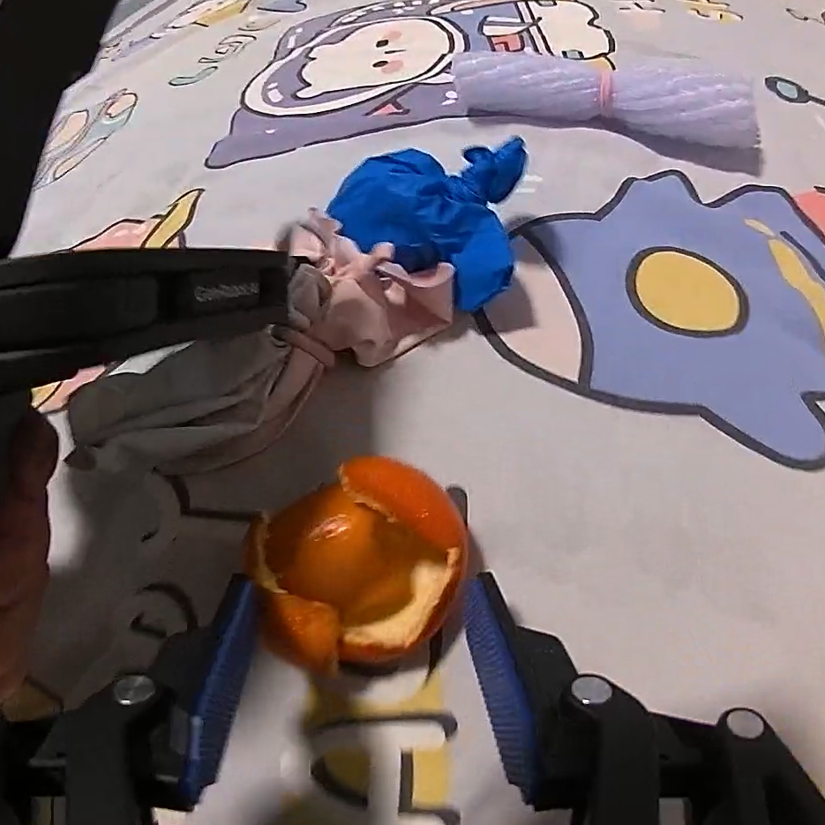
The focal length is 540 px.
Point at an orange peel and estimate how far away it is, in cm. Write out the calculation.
Position in the image: (357, 568)
Endpoints: (309, 493), (409, 650)
Span in pixels = √((409 - 309)² + (650 - 493)²) = 186 px
Actual span ≈ 4.6 cm
Distance = focal length × actual span / span in pixels = 540 × 4.6 / 186 = 13.4 cm
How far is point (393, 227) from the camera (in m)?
0.17
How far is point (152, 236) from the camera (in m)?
0.27
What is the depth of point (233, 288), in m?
0.10
